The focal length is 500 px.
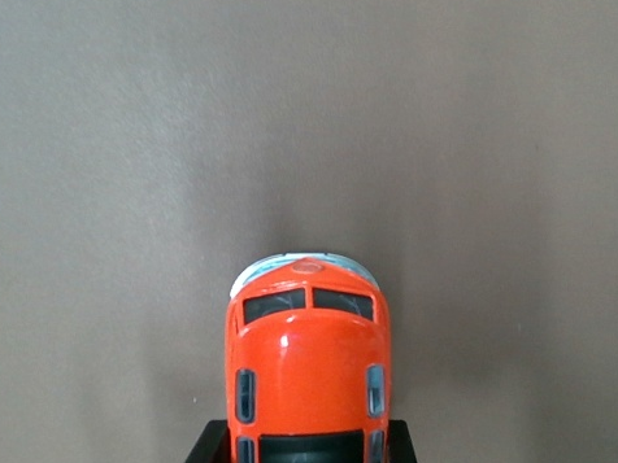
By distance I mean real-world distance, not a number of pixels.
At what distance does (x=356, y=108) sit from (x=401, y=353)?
3.57 inches

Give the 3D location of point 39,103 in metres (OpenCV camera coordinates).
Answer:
(-0.091, -0.043, 0.176)

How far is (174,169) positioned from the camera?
0.178 metres

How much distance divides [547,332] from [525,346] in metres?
0.010

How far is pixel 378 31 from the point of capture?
17.9cm

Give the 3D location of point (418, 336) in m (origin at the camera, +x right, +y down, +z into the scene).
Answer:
(0.041, 0.039, 0.183)

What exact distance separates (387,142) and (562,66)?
71mm

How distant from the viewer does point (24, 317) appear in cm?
17.8

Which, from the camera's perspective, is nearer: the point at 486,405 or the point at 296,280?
the point at 296,280

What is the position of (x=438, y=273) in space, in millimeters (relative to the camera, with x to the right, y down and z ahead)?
(48, 15, 183)

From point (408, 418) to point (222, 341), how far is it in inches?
2.95

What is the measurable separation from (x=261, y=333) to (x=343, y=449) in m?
0.037

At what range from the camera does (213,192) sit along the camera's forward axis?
0.179 metres

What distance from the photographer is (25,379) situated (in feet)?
0.586

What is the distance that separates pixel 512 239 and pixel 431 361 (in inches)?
2.15

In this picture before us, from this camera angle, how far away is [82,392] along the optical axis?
0.589 ft

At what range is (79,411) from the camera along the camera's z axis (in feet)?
0.590

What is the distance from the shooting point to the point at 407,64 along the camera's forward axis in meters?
0.180

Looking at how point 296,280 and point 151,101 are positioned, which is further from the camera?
point 151,101

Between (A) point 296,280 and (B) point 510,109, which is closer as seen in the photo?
(A) point 296,280

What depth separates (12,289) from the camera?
178mm
